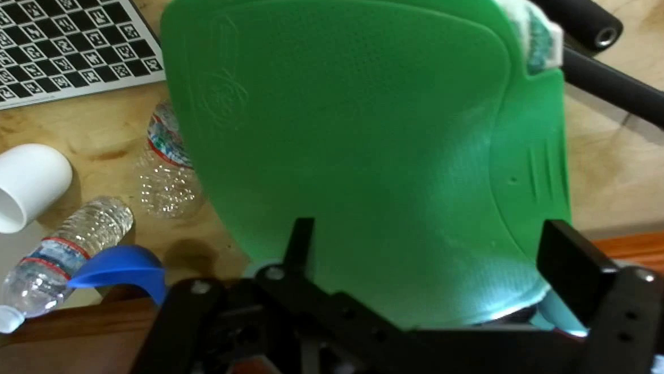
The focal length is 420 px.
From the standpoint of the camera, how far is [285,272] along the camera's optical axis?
0.383 feet

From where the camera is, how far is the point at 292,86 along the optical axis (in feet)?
0.688

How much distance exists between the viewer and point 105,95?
1.628 feet

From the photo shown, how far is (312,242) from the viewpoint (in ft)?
0.476

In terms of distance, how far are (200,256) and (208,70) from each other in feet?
1.484

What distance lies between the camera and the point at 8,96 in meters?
0.505

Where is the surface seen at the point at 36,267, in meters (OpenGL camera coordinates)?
(-0.327, -0.090, -0.474)

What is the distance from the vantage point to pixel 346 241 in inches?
10.38

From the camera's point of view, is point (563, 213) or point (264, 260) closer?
point (563, 213)

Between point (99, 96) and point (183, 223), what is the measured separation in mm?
194

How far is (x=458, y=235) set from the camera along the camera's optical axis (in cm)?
23.9

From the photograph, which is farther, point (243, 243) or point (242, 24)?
point (243, 243)

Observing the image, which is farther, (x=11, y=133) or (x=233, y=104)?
(x=11, y=133)

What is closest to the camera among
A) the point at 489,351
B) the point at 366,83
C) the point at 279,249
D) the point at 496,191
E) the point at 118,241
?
the point at 489,351

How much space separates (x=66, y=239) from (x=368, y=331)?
1.749 ft

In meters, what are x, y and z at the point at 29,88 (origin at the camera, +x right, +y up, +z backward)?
(-0.347, 0.113, -0.493)

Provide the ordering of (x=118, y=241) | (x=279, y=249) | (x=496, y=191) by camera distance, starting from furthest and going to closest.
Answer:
1. (x=118, y=241)
2. (x=279, y=249)
3. (x=496, y=191)

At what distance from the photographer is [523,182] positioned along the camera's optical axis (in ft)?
0.704

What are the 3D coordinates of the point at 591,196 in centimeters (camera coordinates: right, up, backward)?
(30.2, -1.1, -47.4)

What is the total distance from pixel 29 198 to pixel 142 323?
19.7cm

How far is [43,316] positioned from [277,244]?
437 millimetres

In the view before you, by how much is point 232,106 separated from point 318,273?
129 millimetres

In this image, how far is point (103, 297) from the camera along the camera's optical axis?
56.4 centimetres
